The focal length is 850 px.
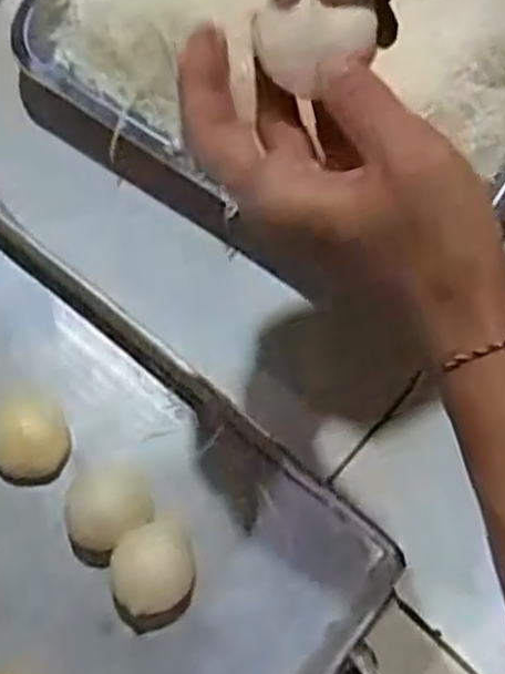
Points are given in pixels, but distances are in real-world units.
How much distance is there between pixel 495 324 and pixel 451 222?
3.6 centimetres

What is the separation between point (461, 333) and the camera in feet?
0.91

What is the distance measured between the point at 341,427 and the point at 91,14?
12.75 inches

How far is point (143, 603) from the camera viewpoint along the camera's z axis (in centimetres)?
47.4

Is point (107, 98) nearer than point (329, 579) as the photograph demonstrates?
No

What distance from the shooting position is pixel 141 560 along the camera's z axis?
47.7cm

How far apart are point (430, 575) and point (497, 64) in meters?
0.32

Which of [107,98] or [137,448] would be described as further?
[107,98]

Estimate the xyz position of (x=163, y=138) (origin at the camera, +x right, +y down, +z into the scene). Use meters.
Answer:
(-0.057, -0.130, 0.545)

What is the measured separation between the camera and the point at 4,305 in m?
0.56

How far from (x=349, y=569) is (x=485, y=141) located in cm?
26.9

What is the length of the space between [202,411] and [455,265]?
0.25 meters

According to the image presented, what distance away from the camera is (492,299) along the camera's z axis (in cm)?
27.4

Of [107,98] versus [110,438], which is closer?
[110,438]

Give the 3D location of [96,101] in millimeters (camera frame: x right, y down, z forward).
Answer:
(-100, -154, 549)

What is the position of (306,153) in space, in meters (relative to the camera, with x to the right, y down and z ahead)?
(0.021, -0.072, 0.324)

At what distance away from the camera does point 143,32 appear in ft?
1.75

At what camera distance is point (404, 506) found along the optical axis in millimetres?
548

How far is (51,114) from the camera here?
0.59 meters

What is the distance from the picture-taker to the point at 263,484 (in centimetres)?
49.1

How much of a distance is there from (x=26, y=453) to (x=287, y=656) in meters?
0.18
